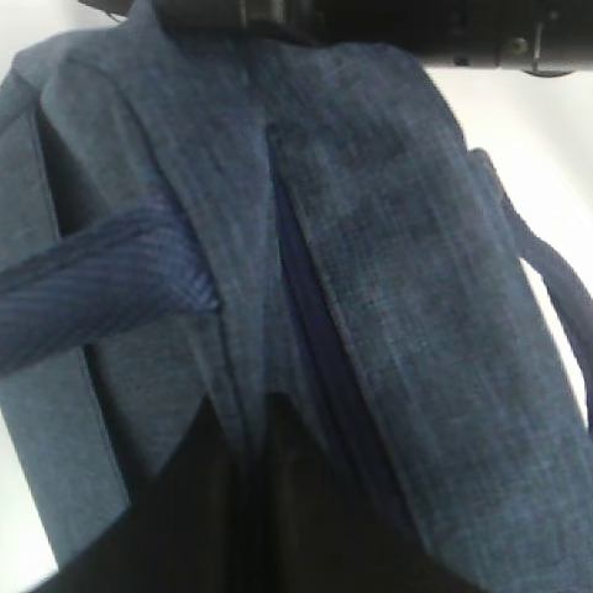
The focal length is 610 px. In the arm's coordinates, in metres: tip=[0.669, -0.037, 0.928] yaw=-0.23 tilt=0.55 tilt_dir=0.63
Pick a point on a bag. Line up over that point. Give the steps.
Bag: at (397, 247)
Going straight down, the gripper lands at: (109, 361)
Offset right in the picture ≈ 0.018 m
Offset up in the picture ≈ 0.037 m
Picture right, in the arm's axes = (cos(yaw), sin(yaw)) = (cos(-0.23), sin(-0.23)) = (0.974, -0.228)
Picture up, in the arm's axes = (-sin(yaw), cos(yaw)) = (0.228, 0.974)
Move = offset right × picture right + offset up × picture up = 0.018 × (0.974, -0.228) + 0.037 × (0.228, 0.974) = (0.026, 0.032) m
New position = tip + move = (0.669, -0.037) + (0.026, 0.032) = (0.695, -0.005) m
Distance to move = √(0.026² + 0.032²) = 0.041 m
Already lined up (within 0.02 m)? 0.041 ≥ 0.02, so no
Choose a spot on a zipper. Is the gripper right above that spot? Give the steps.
Zipper: at (304, 310)
Going straight down, the gripper lands at: (109, 361)
Offset right in the picture ≈ 0.002 m
Offset up in the picture ≈ 0.025 m
Picture right, in the arm's axes = (cos(yaw), sin(yaw)) = (cos(-0.23), sin(-0.23)) = (0.974, -0.228)
Picture up, in the arm's axes = (-sin(yaw), cos(yaw)) = (0.228, 0.974)
Move = offset right × picture right + offset up × picture up = 0.002 × (0.974, -0.228) + 0.025 × (0.228, 0.974) = (0.008, 0.024) m
New position = tip + move = (0.669, -0.037) + (0.008, 0.024) = (0.677, -0.013) m
Distance to move = √(0.008² + 0.024²) = 0.025 m
Lined up (within 0.02 m)? 0.025 ≥ 0.02, so no
